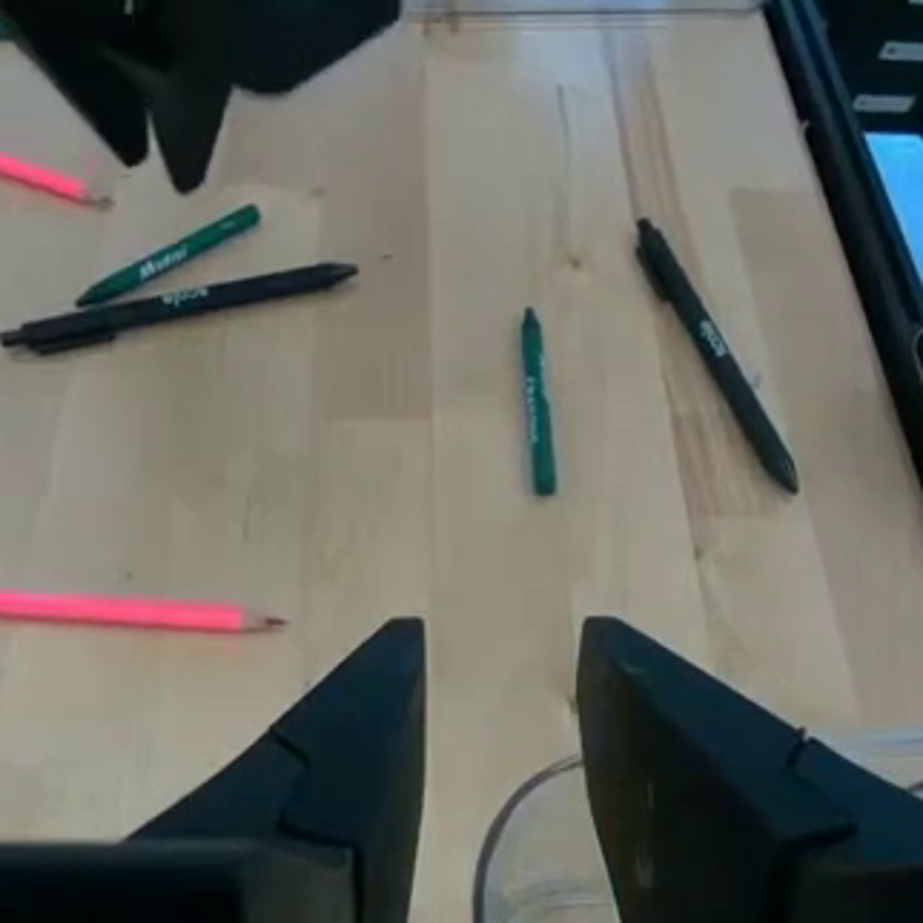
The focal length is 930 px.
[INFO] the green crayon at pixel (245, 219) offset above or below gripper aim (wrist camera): 39 mm up.
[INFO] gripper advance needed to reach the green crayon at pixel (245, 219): 332 mm.
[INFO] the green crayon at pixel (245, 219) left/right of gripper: Left.
